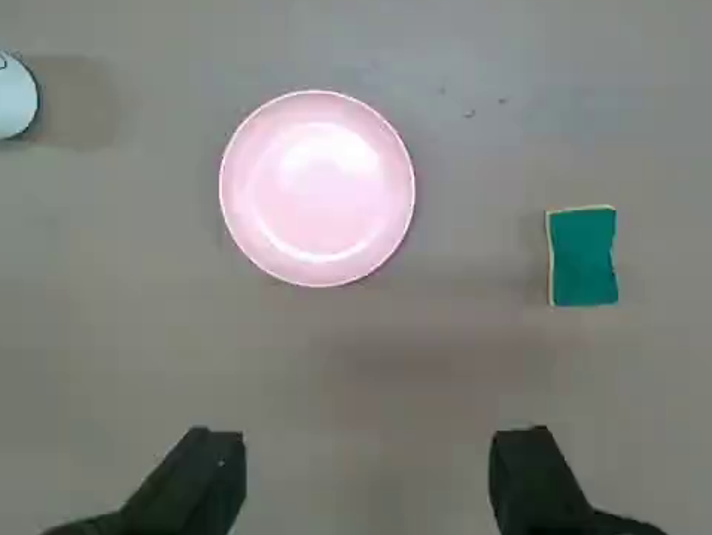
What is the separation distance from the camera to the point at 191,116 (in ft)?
2.00

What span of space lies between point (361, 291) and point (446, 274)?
93 mm

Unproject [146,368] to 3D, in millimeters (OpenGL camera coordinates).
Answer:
(-231, -112, -663)

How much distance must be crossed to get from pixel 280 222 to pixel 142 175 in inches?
6.09

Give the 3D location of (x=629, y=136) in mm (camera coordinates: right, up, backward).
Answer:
(281, 135, -566)

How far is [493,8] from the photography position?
0.56 m

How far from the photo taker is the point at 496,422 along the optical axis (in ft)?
2.08

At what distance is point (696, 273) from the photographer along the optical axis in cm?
58.4

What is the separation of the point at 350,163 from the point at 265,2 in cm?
18.0

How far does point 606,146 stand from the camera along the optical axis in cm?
57.1

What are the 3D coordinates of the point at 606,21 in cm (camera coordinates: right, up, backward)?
(25.1, 24.6, -54.9)

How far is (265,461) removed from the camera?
0.67 metres

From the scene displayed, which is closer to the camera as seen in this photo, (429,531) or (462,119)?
(462,119)

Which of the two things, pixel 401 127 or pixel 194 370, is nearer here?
pixel 401 127

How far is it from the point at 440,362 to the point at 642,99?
1.141ft

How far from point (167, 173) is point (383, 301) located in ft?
0.87

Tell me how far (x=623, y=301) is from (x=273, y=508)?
0.46m

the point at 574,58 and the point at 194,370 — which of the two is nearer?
the point at 574,58

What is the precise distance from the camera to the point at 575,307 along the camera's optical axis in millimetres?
602

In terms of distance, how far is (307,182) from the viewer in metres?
0.61

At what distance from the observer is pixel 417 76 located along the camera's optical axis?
578 mm
